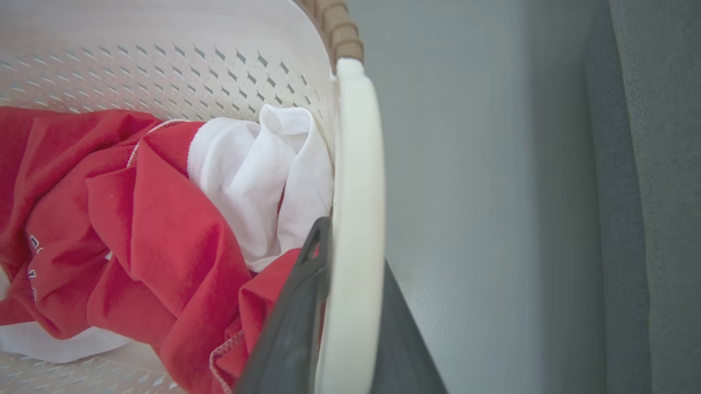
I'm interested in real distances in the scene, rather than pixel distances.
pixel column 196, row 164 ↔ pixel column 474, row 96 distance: 20 cm
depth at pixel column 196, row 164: 15 cm
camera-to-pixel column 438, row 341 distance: 18 cm
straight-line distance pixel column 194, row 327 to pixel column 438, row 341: 15 cm
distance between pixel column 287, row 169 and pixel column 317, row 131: 3 cm
